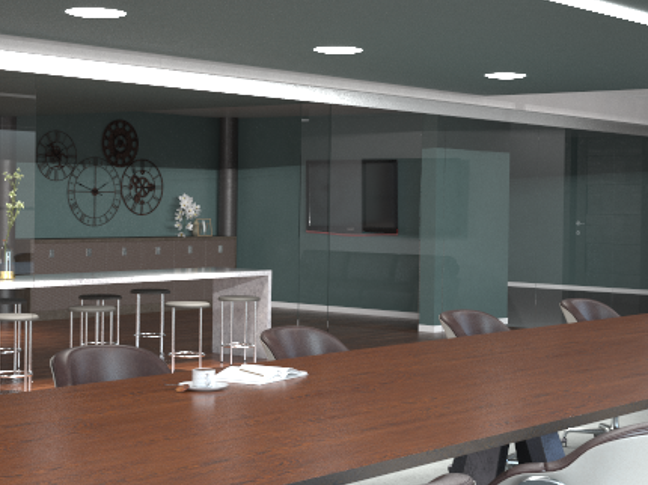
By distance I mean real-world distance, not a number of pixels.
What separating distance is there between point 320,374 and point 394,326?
15.7 ft

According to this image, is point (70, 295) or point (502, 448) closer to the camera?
point (502, 448)

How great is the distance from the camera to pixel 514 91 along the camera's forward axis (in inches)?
359

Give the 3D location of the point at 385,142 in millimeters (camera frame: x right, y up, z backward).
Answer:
(409, 671, -8918)

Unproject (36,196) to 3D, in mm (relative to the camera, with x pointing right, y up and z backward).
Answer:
(-2983, 480, -13989)

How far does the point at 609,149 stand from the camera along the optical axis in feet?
37.2

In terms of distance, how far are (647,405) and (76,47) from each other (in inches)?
155

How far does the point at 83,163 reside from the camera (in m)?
14.4

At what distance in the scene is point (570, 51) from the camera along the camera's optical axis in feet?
22.0

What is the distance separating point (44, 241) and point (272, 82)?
6.16 metres

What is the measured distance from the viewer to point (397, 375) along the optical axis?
14.0ft

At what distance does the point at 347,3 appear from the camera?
5.19m

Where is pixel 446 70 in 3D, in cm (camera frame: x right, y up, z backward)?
(72, 101, -775)

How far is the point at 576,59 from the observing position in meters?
7.05

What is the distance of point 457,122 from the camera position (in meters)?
9.56

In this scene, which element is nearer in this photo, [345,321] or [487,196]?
[345,321]

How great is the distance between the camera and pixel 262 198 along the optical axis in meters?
15.8

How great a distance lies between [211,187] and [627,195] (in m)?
5.90

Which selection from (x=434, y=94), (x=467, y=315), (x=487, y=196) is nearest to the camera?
(x=467, y=315)

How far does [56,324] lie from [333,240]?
545 cm

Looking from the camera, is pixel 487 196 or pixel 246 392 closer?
pixel 246 392

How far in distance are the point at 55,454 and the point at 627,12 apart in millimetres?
3179

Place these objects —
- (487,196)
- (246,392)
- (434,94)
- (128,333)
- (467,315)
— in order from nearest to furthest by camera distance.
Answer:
(246,392) < (467,315) < (434,94) < (487,196) < (128,333)
